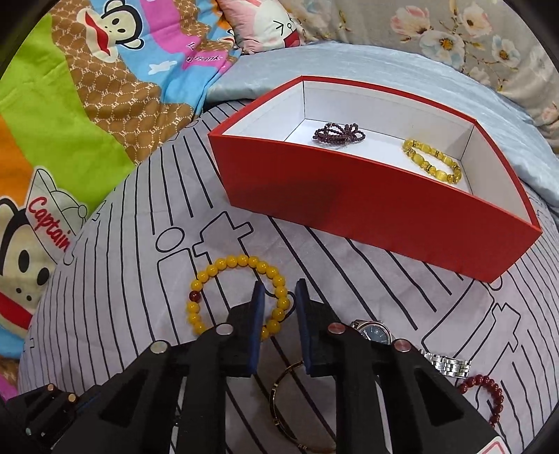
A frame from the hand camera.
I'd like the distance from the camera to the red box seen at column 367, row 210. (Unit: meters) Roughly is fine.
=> 0.12
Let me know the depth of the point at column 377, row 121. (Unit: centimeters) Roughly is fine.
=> 22
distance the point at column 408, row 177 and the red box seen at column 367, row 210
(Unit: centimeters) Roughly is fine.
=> 3
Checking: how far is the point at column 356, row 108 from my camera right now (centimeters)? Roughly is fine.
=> 22
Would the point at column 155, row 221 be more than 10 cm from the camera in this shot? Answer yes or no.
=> yes
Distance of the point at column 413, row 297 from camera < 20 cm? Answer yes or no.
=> yes
